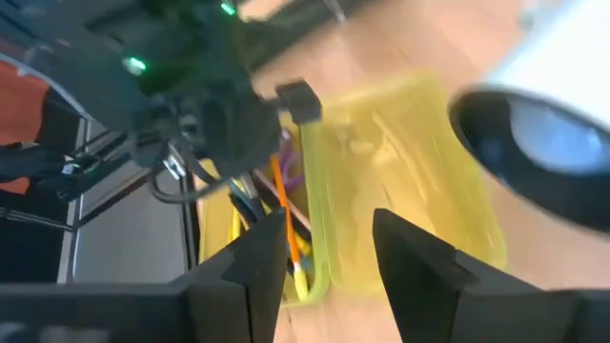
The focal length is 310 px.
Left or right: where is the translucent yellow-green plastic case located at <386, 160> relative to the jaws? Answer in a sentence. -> To line up with the translucent yellow-green plastic case located at <386, 160>, the gripper must shift right.
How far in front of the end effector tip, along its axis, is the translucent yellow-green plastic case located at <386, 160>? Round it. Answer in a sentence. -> The axial distance from the jaws to the translucent yellow-green plastic case located at <386, 160> is 20cm.
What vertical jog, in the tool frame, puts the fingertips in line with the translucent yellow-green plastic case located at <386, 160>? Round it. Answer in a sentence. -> For the arm to point straight at the translucent yellow-green plastic case located at <386, 160>, its up/down shift in the gripper frame is 4cm down.
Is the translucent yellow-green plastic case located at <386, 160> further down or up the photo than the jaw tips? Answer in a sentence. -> In the photo, the translucent yellow-green plastic case located at <386, 160> appears further up.
